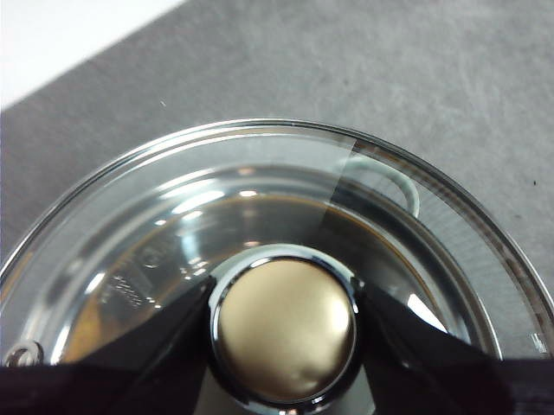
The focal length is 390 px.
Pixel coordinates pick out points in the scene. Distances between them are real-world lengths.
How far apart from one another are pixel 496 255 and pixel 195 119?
366 mm

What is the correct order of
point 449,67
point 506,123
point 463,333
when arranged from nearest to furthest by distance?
1. point 463,333
2. point 506,123
3. point 449,67

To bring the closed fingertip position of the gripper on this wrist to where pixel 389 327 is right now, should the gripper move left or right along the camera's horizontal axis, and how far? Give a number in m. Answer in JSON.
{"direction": "right", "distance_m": 0.025}

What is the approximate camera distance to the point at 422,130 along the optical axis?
460 millimetres

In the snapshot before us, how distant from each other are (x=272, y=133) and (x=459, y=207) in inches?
3.84

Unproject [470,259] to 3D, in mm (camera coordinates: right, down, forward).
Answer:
(90, 25, 191)

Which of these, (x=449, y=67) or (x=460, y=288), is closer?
(x=460, y=288)

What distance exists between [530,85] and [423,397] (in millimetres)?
546

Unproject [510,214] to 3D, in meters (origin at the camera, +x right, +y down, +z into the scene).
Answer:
(0.231, 0.007, 0.403)

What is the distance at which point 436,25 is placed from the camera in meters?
0.564

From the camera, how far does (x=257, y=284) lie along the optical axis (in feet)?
0.354

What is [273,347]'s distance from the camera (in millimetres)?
100

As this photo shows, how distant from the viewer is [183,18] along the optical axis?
22.24 inches

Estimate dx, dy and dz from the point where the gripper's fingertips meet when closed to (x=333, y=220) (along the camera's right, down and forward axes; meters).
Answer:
(0.025, -0.020, 0.064)

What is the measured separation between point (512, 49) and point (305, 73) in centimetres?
28.9

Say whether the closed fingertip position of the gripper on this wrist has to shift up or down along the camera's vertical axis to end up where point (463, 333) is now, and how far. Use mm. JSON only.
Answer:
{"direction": "down", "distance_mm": 29}

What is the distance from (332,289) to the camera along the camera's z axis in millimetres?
109

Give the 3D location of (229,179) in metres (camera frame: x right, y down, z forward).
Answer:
(-0.027, -0.014, 0.196)

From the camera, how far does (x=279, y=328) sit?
0.102 m

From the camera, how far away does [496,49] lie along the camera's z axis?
537mm

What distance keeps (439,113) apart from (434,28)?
16.7 centimetres

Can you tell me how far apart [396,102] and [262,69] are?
174 millimetres

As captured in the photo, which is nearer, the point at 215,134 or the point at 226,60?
the point at 215,134

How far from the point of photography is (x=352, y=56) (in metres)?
0.527

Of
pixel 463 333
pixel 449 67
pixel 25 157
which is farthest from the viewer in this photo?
pixel 449 67

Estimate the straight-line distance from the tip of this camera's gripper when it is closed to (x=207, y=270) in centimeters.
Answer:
6.7

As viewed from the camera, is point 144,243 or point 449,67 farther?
point 449,67
